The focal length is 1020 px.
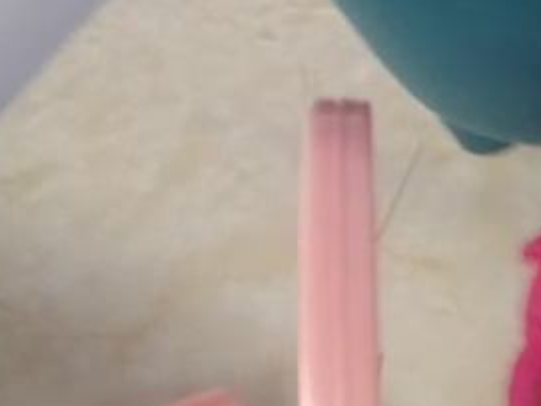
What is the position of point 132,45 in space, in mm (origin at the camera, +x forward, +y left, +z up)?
(675, 92, 105)

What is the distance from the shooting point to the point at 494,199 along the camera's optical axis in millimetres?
416

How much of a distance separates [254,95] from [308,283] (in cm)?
43.9

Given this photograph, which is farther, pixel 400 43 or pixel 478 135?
pixel 478 135

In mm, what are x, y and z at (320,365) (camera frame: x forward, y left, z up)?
(122, -6, -19)

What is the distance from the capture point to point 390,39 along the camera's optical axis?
0.368 metres

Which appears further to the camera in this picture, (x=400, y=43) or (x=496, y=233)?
(x=496, y=233)

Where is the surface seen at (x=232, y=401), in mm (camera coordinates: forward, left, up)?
(378, 14, -74)

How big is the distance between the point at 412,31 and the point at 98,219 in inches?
10.55

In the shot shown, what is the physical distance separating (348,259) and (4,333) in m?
0.452

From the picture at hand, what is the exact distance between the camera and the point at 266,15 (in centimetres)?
60.5

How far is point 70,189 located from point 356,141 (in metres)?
0.484

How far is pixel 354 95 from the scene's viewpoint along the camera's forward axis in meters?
0.523

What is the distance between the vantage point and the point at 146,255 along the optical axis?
52.1 centimetres

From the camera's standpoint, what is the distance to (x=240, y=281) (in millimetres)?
469

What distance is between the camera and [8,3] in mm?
745

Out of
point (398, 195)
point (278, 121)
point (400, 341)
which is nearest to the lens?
point (400, 341)

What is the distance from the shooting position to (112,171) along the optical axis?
1.934 feet

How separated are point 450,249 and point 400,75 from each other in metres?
0.074

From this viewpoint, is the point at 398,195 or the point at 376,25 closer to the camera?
the point at 376,25

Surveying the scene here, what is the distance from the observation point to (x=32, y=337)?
53.1 cm

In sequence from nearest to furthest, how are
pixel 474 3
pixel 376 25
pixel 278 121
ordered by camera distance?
pixel 474 3 → pixel 376 25 → pixel 278 121

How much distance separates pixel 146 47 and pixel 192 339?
0.262m
